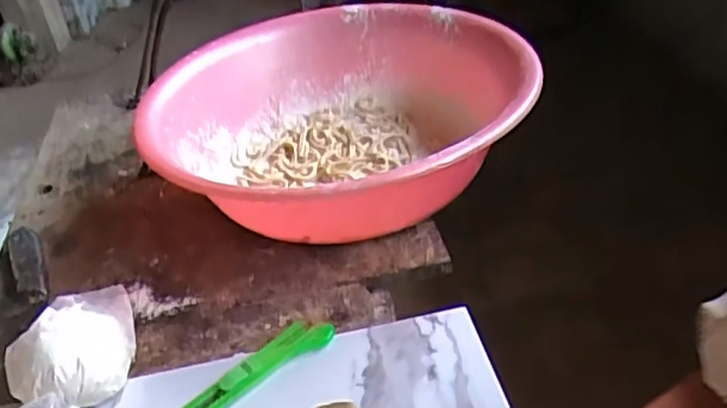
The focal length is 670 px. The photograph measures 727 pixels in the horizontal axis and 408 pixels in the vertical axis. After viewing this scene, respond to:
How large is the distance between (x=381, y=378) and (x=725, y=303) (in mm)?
252

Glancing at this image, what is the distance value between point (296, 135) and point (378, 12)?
0.649ft

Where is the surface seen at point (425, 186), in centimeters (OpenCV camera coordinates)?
(5.4, -1.5, 58.1)

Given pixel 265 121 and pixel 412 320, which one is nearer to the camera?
pixel 412 320

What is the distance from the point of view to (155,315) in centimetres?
61.7

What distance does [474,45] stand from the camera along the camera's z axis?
0.827m

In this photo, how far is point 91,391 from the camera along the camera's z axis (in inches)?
19.69

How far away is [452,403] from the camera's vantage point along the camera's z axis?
0.493m

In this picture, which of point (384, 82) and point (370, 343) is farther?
point (384, 82)

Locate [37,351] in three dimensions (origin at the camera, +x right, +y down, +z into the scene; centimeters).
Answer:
(-24.4, 11.0, 48.8)

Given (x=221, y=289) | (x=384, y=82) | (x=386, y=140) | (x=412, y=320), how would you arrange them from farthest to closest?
1. (x=384, y=82)
2. (x=386, y=140)
3. (x=221, y=289)
4. (x=412, y=320)

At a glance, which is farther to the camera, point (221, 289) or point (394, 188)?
point (221, 289)

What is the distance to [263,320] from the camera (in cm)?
59.4

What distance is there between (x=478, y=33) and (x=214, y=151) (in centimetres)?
34.7

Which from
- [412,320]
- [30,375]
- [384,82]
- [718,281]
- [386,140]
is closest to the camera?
[30,375]

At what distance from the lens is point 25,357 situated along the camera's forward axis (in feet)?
1.620

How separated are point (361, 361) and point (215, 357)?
0.423 feet

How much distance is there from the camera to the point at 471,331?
21.48 inches

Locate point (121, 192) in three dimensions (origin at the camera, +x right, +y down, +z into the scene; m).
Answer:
(-0.293, -0.015, 0.798)

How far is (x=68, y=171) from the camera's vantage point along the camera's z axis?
851 millimetres

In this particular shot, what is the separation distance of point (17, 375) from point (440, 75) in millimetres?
594

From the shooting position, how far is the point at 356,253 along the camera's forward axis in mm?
646

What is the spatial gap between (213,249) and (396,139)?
253 mm
